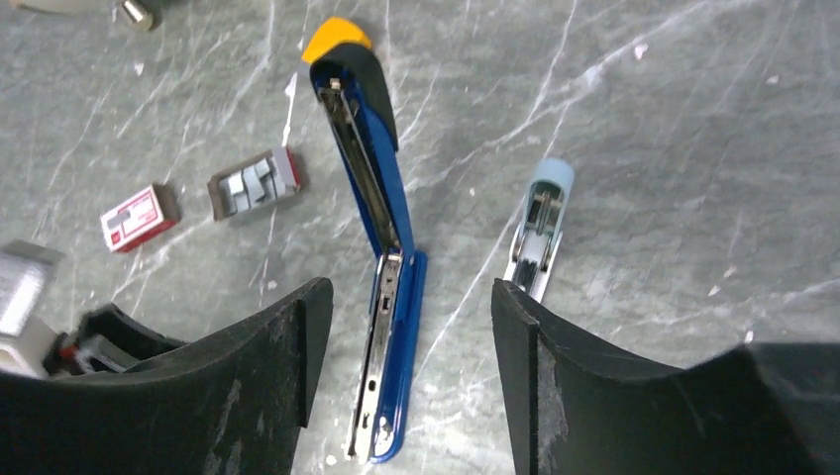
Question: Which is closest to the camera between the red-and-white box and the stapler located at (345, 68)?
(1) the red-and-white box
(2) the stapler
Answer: (2)

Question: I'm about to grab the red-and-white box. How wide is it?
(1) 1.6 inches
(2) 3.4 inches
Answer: (1)

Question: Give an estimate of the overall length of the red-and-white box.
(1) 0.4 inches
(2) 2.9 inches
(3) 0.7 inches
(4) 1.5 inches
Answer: (2)

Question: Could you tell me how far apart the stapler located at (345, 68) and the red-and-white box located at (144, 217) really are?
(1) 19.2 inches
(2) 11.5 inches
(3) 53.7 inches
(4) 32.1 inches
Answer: (2)

